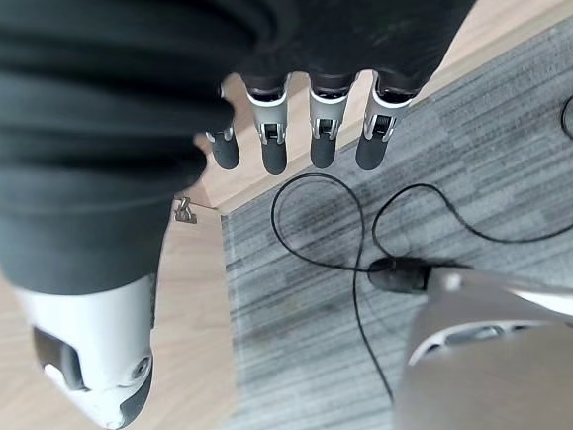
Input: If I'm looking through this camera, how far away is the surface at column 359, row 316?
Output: 61.3 centimeters
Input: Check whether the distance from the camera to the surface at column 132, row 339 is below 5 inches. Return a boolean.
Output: True
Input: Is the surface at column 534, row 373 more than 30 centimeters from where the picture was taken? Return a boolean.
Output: False
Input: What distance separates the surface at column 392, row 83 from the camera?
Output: 11.5 centimeters
